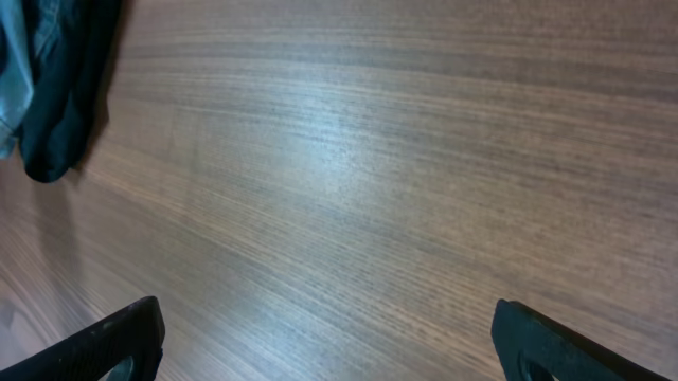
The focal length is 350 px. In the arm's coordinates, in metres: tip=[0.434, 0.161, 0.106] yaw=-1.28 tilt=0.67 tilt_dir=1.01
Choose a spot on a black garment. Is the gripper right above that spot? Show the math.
Black garment: pixel (57, 122)
Spot straight below the gripper: (429, 261)
Gap right in the image ≈ -0.391 m
Gap up in the image ≈ 0.120 m
Image right, in the arm's axes = (cos(yaw), sin(yaw)) = (cos(-1.28), sin(-1.28)) = (0.287, -0.958)
Image up, in the arm's axes = (-sin(yaw), cos(yaw)) = (0.958, 0.287)
Move = gap right × image right + gap up × image up = -0.391 × (0.287, -0.958) + 0.120 × (0.958, 0.287) = (0.003, 0.409) m
Target = tip + move = (0.434, 0.161) + (0.003, 0.409) = (0.437, 0.570) m
Length of the move = √(0.003² + 0.409²) = 0.409 m
Lined up (within 0.02 m)? 0.409 ≥ 0.02, so no
